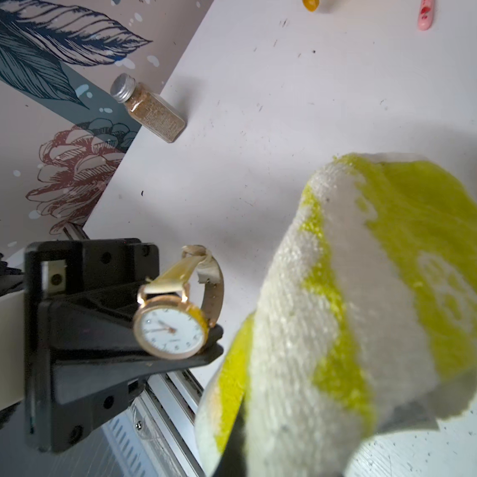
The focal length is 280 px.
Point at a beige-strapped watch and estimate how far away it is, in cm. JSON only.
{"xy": [171, 324], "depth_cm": 12.0}
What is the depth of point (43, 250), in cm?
15.1
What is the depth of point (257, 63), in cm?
47.9
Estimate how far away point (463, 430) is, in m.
0.227
